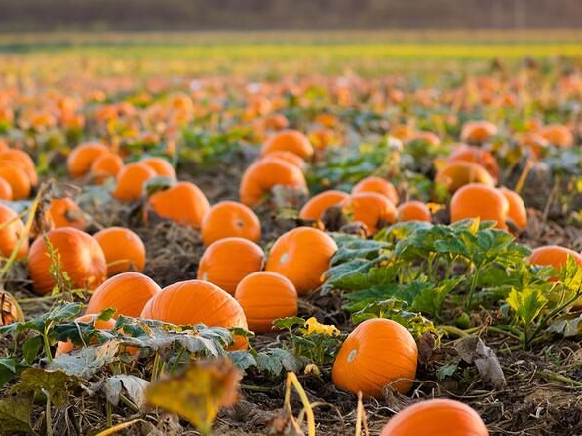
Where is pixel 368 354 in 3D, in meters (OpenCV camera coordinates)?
(0.25, 0.44, 2.81)

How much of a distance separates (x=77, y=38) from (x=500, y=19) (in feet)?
137

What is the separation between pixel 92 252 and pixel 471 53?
2446 centimetres

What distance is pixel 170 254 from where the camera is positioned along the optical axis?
4.70 meters

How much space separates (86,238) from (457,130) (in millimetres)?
6105

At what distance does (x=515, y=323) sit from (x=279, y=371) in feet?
3.43

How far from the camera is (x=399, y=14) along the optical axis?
233 feet

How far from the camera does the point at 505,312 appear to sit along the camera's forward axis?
326 centimetres

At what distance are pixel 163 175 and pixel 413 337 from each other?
114 inches

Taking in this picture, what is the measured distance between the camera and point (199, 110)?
10.3 metres

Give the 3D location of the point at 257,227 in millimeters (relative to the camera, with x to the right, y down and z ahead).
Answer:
(-186, 52, 4782)

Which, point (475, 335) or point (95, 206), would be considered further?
point (95, 206)

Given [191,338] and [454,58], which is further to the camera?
[454,58]

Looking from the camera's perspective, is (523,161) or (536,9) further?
(536,9)

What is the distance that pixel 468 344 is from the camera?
2.88m

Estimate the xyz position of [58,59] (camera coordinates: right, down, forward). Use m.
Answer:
(-5.74, -3.90, 21.32)

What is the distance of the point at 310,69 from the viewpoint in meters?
17.8

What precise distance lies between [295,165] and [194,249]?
1317mm

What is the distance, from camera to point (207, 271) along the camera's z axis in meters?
3.91

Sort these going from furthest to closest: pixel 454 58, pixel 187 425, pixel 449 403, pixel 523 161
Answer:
pixel 454 58
pixel 523 161
pixel 187 425
pixel 449 403

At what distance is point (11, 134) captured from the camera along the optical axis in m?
7.90

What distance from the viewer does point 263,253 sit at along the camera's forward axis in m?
4.07

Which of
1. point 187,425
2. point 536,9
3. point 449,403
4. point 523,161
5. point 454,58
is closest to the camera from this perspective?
point 449,403
